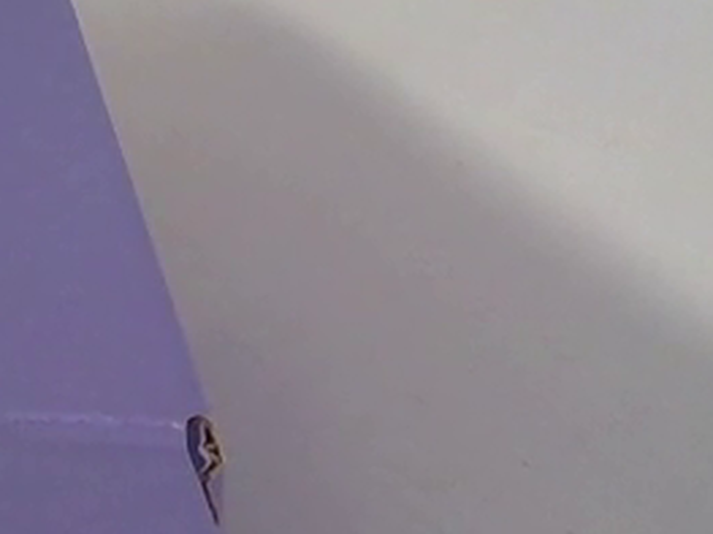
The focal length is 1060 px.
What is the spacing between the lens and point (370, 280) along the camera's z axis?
0.259 m

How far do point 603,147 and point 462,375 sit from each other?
67mm

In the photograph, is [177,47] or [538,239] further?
[177,47]

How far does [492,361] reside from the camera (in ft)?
0.798

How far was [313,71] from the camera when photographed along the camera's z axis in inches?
11.53

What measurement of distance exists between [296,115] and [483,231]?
6.2 centimetres

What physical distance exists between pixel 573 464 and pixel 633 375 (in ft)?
0.079

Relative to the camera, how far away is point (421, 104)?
0.924ft

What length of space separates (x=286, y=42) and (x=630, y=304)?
12.0 centimetres

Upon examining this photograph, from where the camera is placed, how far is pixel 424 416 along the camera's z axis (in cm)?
23.9

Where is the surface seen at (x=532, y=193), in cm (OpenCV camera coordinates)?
(4.1, -1.7, 26.3)

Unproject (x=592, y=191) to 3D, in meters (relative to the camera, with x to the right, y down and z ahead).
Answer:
(0.054, -0.017, 0.261)

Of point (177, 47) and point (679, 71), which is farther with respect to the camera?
point (177, 47)

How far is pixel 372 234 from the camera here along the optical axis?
0.870 feet

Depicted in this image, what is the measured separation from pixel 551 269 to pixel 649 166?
0.034 meters

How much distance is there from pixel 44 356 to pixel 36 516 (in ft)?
0.063

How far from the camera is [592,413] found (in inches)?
9.21

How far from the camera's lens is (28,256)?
4.00 inches

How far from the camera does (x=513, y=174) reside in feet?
0.876

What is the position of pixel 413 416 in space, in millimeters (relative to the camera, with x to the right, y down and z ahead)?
(12, 34, 240)

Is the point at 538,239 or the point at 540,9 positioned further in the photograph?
the point at 540,9
